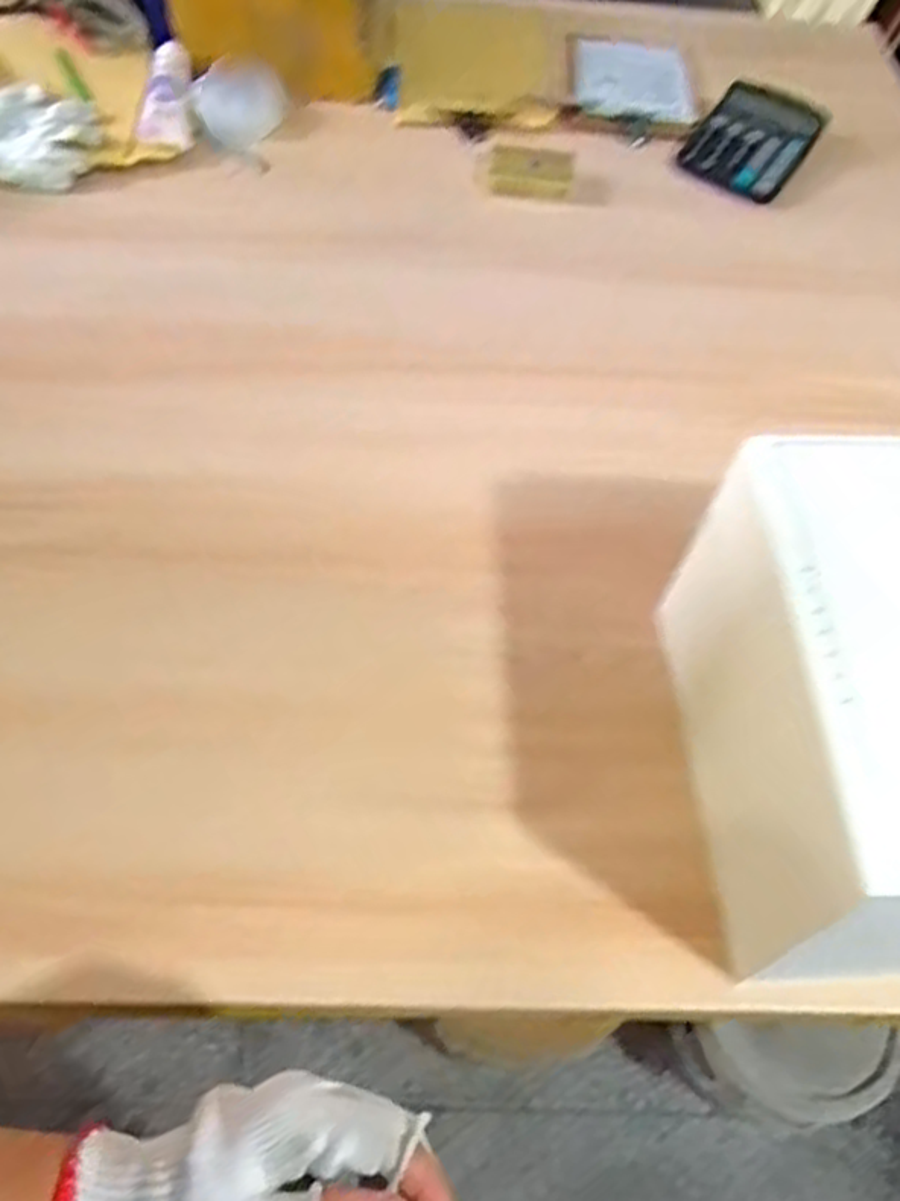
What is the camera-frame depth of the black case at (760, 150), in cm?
102.0
